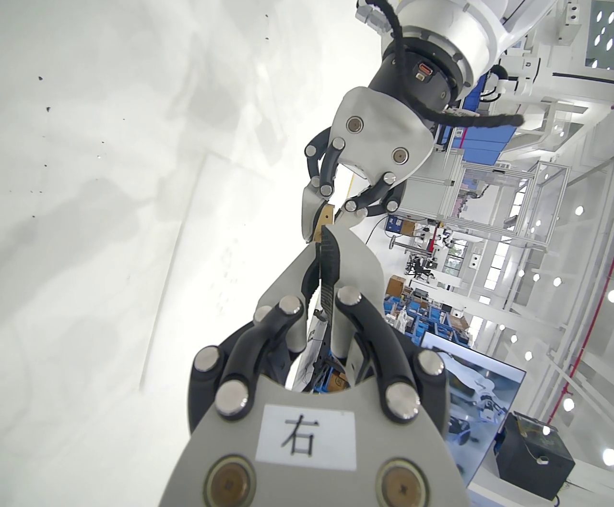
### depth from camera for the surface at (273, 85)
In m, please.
roughly 0.293 m

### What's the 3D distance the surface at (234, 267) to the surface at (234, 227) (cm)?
roughly 6.0 cm

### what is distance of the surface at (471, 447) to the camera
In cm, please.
roughly 178.3 cm

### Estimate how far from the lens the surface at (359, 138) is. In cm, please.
roughly 18.7 cm

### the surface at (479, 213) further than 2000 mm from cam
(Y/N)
Y

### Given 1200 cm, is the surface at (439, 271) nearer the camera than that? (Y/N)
Y

